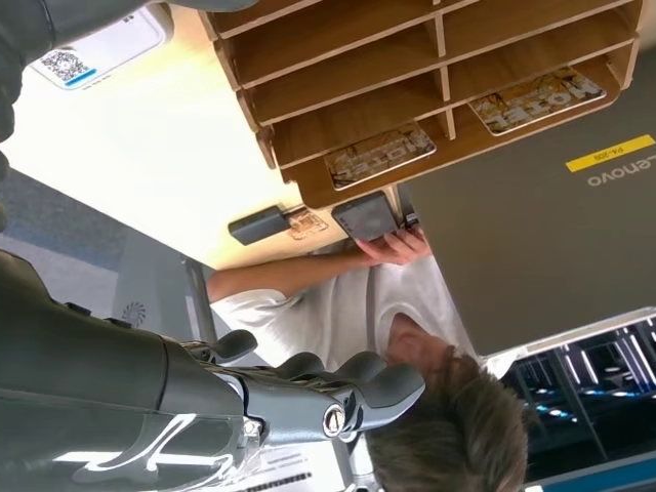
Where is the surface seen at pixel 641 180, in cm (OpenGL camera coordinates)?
(26.1, 5.4, -38.1)

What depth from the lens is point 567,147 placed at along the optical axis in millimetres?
419

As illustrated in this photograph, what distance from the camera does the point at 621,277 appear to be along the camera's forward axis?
346mm

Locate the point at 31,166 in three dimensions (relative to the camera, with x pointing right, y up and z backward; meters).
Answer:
(-0.242, 0.065, -0.345)

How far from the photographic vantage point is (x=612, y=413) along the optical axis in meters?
4.845

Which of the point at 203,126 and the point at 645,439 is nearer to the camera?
the point at 203,126

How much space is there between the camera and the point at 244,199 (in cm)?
49.5

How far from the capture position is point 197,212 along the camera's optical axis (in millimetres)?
489

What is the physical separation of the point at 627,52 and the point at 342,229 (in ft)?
1.378

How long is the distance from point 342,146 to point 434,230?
0.626 ft

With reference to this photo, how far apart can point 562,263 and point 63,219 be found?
1.759 m

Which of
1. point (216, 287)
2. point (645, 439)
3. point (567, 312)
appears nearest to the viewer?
point (567, 312)

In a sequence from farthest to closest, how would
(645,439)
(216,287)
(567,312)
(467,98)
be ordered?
(645,439), (216,287), (567,312), (467,98)

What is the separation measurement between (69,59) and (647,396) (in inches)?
239.20

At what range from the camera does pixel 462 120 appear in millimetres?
263

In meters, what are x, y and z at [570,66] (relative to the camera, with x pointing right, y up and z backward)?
(0.138, 0.102, -0.259)

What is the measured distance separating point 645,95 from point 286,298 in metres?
0.493

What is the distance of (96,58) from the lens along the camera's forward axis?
9.96 inches

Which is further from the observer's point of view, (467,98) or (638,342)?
(638,342)

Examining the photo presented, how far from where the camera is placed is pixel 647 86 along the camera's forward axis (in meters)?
0.430

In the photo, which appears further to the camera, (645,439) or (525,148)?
(645,439)

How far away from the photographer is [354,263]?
0.734 m

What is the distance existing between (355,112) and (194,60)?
5.27 inches
